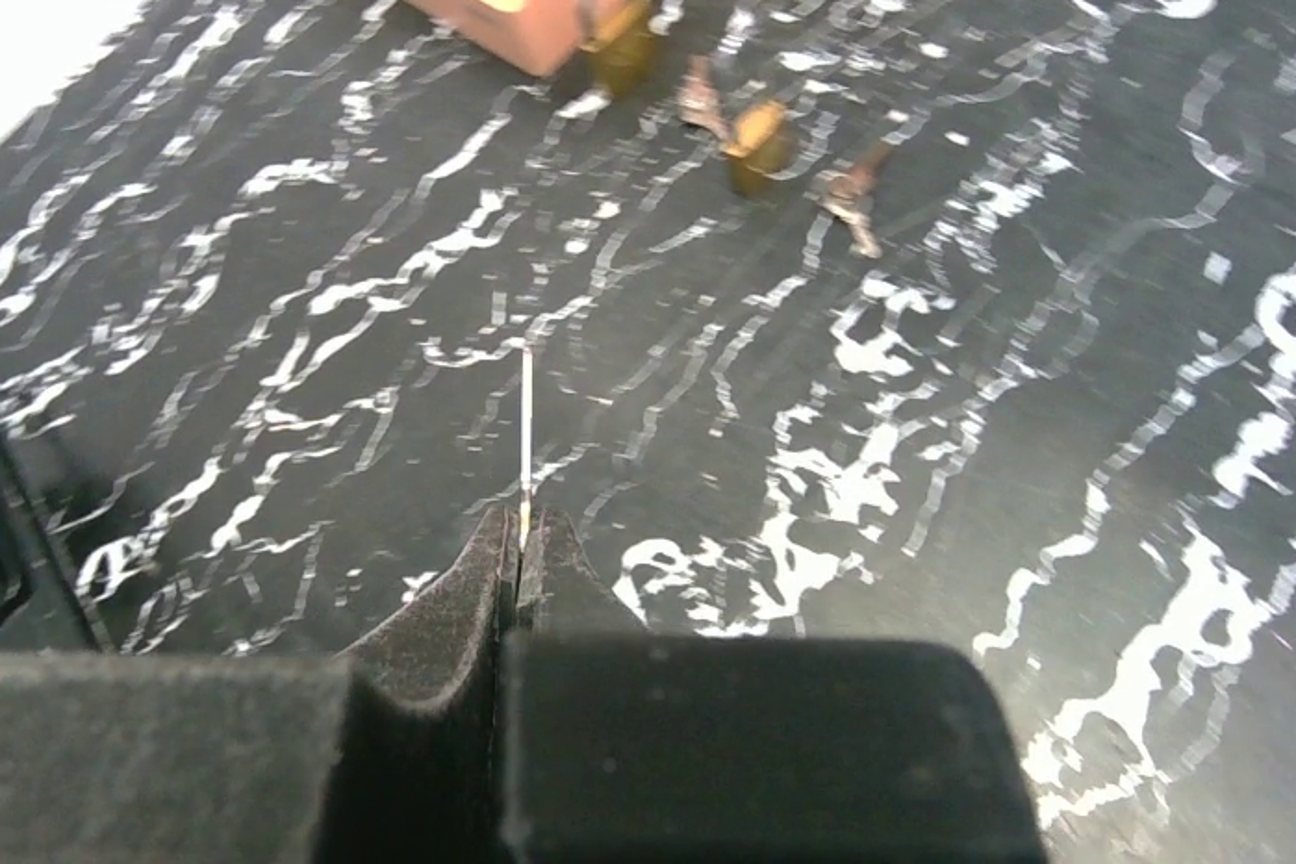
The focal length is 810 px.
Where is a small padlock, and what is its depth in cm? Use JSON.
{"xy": [761, 145], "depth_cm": 32.5}
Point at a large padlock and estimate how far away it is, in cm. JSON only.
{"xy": [618, 38], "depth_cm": 36.7}
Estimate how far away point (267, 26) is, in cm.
51.4
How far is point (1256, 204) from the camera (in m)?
0.274
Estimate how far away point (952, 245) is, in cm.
30.5
